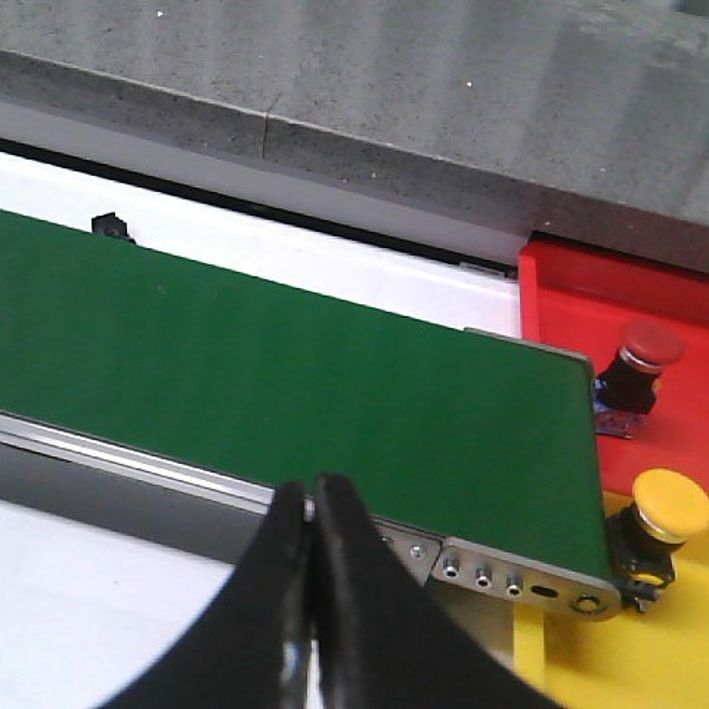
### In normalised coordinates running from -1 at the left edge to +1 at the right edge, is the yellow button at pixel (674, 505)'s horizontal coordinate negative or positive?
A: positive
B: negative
A

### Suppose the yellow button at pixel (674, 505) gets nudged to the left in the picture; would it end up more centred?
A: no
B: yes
B

